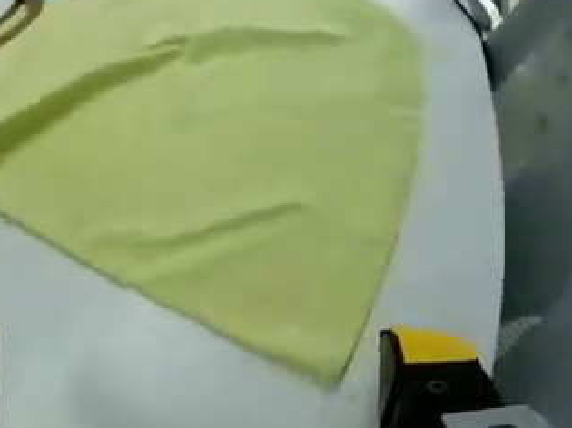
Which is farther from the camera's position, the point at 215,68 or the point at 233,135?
the point at 215,68

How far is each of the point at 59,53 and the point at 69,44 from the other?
1.4 cm

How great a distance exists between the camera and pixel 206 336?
0.511ft

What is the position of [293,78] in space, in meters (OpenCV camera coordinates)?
(0.007, -0.090, 0.251)

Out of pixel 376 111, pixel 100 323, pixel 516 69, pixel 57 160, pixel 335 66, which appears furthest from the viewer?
pixel 516 69

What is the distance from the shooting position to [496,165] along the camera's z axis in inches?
8.86

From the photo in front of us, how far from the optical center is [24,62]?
246mm

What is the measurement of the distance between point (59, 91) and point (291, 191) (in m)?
0.164

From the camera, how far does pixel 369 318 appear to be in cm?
16.7

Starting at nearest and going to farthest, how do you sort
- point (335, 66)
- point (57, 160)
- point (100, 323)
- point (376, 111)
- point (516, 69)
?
point (100, 323) < point (57, 160) < point (376, 111) < point (335, 66) < point (516, 69)

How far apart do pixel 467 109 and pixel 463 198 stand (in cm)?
8.4

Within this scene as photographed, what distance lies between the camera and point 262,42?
0.274 m

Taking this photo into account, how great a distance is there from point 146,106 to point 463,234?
205mm

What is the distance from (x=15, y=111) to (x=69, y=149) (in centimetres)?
4.9

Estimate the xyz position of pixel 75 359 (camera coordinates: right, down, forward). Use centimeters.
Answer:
(-8.6, 6.7, 14.1)

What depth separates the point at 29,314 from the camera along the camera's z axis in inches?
5.81

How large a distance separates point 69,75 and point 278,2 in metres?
0.200

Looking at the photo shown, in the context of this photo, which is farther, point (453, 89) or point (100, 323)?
point (453, 89)

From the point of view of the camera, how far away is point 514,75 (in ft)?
0.972

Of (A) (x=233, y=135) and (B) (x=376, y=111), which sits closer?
(A) (x=233, y=135)

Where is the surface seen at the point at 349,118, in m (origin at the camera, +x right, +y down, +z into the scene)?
(0.041, -0.058, 0.234)

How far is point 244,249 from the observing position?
0.586ft

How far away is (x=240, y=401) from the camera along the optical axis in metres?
0.143
